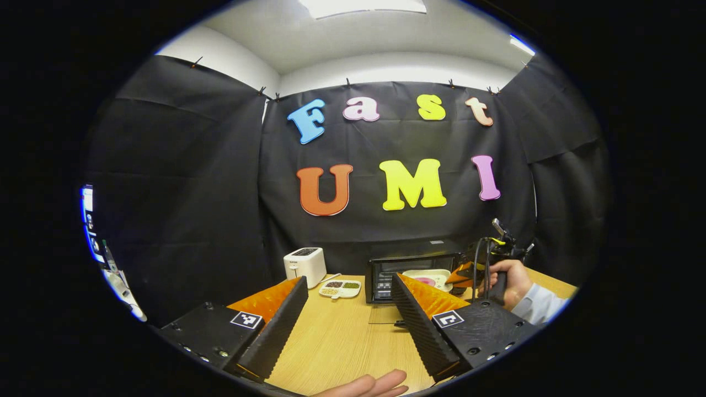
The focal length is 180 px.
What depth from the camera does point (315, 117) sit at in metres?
1.000

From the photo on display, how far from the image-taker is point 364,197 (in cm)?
87.7

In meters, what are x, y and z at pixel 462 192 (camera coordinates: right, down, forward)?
(0.587, -0.054, 0.789)

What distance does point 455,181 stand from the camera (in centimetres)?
81.5

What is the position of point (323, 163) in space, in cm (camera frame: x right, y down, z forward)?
(-14.8, -23.7, 94.7)

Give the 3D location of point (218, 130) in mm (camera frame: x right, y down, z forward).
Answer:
(-688, -421, 658)

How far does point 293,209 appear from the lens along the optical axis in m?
0.909

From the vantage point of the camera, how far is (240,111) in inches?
30.85

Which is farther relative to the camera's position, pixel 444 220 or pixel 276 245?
pixel 276 245

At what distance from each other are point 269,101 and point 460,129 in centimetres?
133.7

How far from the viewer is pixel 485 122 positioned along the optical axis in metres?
0.786

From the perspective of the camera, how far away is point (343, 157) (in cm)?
93.8

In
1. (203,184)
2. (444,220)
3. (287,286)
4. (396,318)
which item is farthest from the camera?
(444,220)

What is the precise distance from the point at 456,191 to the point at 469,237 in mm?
287

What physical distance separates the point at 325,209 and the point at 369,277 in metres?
0.496

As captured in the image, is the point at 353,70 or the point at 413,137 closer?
the point at 413,137

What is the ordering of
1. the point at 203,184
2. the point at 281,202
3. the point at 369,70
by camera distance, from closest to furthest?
the point at 203,184
the point at 281,202
the point at 369,70

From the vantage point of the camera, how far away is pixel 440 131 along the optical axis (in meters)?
0.872

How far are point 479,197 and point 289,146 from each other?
1.143m

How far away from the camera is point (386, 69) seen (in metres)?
1.120

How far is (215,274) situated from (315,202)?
0.669 meters

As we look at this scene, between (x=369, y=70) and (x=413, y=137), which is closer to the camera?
(x=413, y=137)

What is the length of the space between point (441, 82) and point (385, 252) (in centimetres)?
150.6
